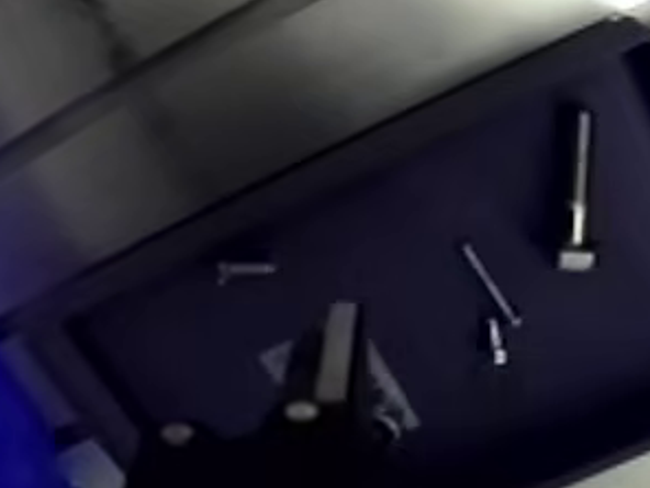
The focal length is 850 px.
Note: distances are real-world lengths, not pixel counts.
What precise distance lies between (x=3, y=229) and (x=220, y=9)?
10.7cm

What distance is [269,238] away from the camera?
260mm

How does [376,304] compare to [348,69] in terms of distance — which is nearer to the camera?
[348,69]

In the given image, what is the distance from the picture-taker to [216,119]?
25.1 cm

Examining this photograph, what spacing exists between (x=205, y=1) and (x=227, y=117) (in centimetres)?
3.6

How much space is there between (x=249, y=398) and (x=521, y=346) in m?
0.094

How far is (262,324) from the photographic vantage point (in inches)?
10.73

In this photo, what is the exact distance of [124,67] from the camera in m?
0.246

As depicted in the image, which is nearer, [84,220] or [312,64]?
[312,64]

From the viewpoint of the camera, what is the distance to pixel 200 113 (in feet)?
0.822

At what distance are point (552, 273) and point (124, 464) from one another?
154mm

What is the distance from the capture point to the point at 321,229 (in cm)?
25.8

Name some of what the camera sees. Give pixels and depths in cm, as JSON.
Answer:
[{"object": "thin screw", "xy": [486, 280], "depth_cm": 25.7}]

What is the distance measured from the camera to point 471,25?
0.233 m

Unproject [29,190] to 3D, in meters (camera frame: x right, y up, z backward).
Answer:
(-0.098, 0.017, -0.266)

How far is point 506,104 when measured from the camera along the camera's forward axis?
22.1 centimetres

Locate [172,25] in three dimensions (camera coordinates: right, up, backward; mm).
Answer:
(-45, 64, -239)
